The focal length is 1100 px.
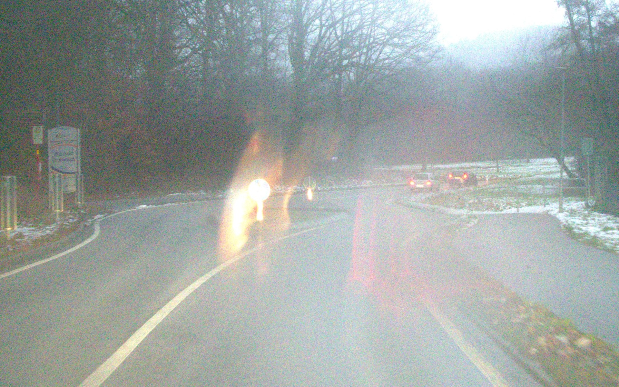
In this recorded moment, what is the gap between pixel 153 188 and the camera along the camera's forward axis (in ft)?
201

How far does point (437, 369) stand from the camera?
8.65m

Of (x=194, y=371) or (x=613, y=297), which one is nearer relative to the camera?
(x=194, y=371)

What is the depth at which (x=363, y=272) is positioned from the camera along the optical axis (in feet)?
55.5

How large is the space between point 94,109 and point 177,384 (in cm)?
4582

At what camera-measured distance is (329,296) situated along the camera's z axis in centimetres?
1376

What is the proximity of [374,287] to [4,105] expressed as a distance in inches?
958

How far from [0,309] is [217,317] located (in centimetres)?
279

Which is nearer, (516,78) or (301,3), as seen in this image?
(301,3)

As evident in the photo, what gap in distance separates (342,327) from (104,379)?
128 inches

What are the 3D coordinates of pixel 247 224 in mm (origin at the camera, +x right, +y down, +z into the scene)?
(-1643, 948, 30082)

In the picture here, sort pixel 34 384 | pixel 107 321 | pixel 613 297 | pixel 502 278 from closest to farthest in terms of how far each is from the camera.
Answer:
pixel 34 384
pixel 107 321
pixel 613 297
pixel 502 278

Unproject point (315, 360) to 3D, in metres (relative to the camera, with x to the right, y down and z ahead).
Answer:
(0.07, 1.38, 8.96)

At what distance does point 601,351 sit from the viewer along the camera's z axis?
866cm

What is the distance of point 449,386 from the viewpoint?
7.95 meters

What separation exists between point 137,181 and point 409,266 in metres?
39.1

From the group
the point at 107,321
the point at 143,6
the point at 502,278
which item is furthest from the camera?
the point at 143,6

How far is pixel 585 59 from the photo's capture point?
5871 centimetres

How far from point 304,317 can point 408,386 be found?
3764 mm

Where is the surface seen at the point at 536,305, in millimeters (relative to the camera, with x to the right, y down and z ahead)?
(2334, 1173, 11226)

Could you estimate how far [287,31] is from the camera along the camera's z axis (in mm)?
35397

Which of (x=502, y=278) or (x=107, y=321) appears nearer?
(x=107, y=321)

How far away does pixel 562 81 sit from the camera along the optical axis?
59.4 meters
